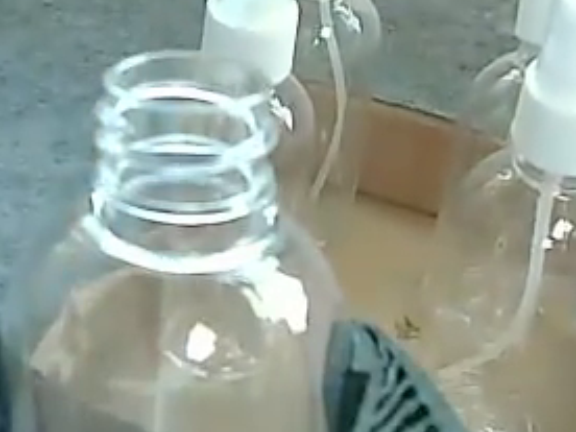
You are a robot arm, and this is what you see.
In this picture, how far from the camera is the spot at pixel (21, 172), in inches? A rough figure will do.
14 inches

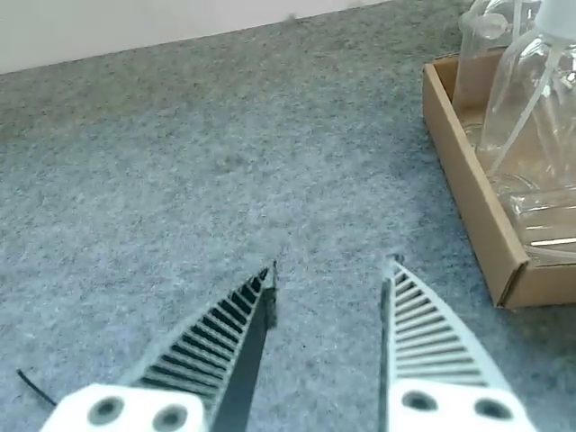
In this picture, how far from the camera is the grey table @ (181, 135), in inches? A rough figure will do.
13 inches

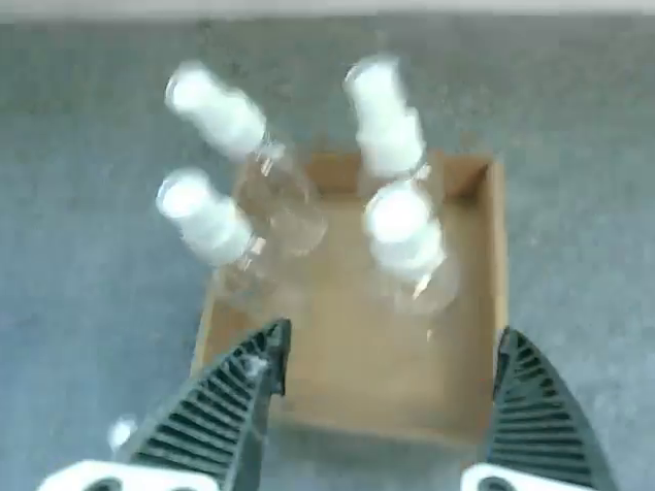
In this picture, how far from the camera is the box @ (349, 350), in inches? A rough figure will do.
11 inches

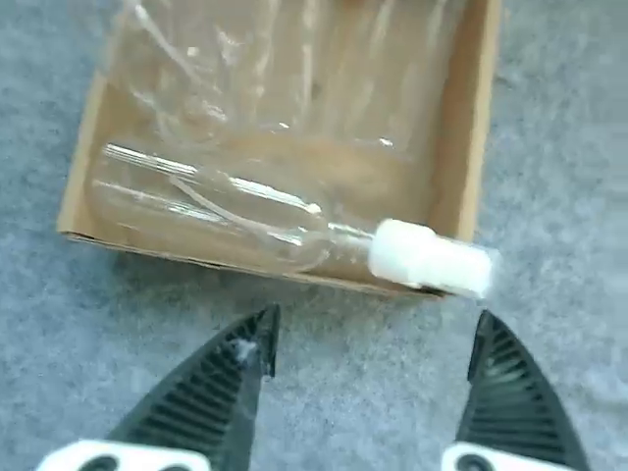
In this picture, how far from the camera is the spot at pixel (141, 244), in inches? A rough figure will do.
7 inches

